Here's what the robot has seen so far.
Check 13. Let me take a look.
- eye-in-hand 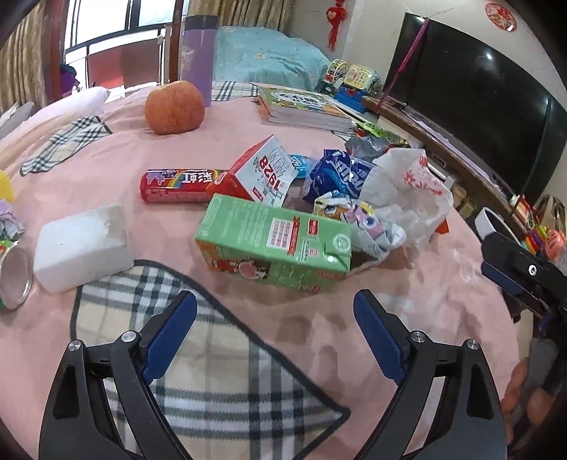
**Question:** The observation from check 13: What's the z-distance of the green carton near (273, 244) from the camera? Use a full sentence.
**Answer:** Seen from the camera, the green carton near (273, 244) lies at a depth of 0.116 meters.

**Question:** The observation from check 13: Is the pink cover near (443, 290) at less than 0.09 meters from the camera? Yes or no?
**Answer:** no

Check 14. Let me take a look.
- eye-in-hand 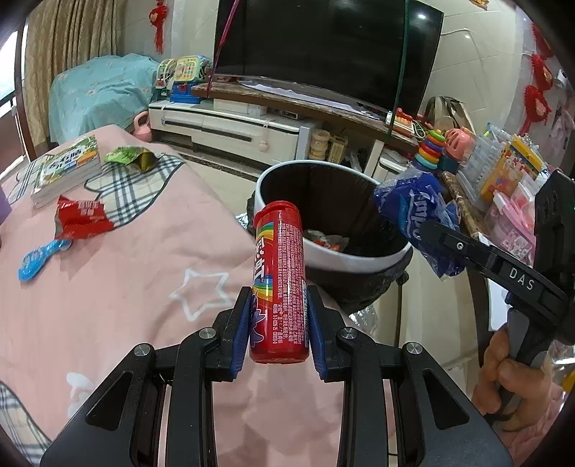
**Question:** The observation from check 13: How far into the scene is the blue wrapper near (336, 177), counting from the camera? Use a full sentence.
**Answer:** The distance between the camera and the blue wrapper near (336, 177) comes out to 0.175 meters.

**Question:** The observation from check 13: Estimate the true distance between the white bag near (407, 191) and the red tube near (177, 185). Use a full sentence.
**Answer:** From the white bag near (407, 191) to the red tube near (177, 185) it is 0.186 meters.

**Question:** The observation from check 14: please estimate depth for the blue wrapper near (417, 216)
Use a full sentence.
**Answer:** In camera coordinates, the blue wrapper near (417, 216) has a depth of 0.145 meters.

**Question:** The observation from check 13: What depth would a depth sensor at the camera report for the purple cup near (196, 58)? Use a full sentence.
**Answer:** Judging by eye, the purple cup near (196, 58) is 0.277 meters from the camera.

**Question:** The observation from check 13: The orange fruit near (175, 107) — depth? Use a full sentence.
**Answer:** The distance between the camera and the orange fruit near (175, 107) comes out to 0.246 meters.

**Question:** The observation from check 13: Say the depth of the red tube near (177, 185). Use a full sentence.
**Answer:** The z-distance from the camera to the red tube near (177, 185) is 0.167 meters.

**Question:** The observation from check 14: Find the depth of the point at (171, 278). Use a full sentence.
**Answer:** The point at (171, 278) is at a depth of 0.191 meters.

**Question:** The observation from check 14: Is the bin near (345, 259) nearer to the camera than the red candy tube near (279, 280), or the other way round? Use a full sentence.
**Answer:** Depth-wise, of the red candy tube near (279, 280) and the bin near (345, 259), the nearer is the red candy tube.

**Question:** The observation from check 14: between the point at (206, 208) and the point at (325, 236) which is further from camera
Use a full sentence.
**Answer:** Depth comparison of the point at (206, 208) and the point at (325, 236): the farther is the point at (325, 236).

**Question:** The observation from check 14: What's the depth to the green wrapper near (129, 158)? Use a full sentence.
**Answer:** Measured from the camera, the green wrapper near (129, 158) is 0.288 meters away.

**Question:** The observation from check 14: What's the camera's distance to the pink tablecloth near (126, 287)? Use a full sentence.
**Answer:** From the lens, the pink tablecloth near (126, 287) is about 0.174 meters away.

